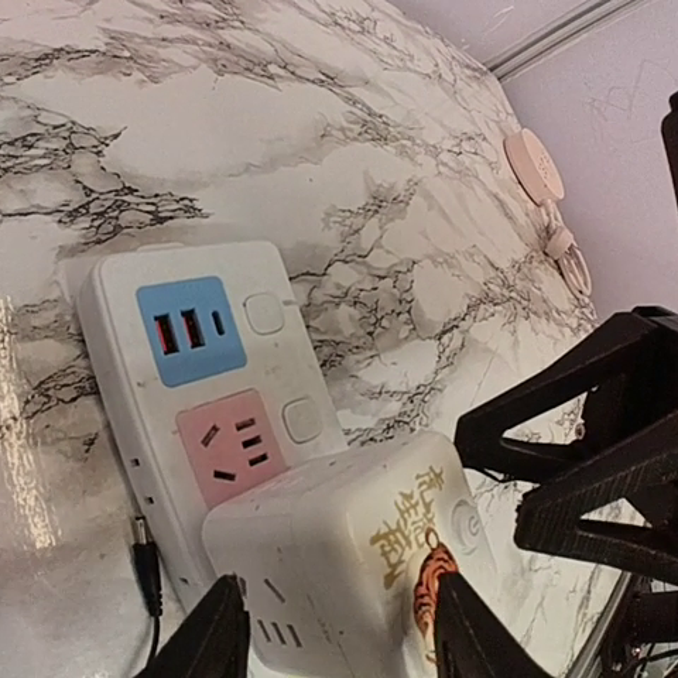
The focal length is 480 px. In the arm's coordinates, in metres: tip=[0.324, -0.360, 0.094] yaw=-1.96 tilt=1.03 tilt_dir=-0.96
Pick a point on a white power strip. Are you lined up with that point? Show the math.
White power strip: pixel (212, 387)
Going straight down, the gripper lands at: (341, 596)
Error right in the picture ≈ -0.004 m
Error up in the picture ≈ 0.060 m
Picture right, in the arm's axes = (cos(yaw), sin(yaw)) = (cos(-1.96), sin(-1.96)) = (-0.379, -0.925)
Picture up, in the arm's axes = (-sin(yaw), cos(yaw)) = (0.925, -0.379)
Move = error right × picture right + error up × picture up = -0.004 × (-0.379, -0.925) + 0.060 × (0.925, -0.379) = (0.057, -0.019) m
New position = tip + move = (0.324, -0.360) + (0.057, -0.019) = (0.381, -0.379) m
Length of the move = √(0.057² + (-0.019)²) = 0.060 m
Lined up (within 0.02 m)? 0.060 ≥ 0.02, so no
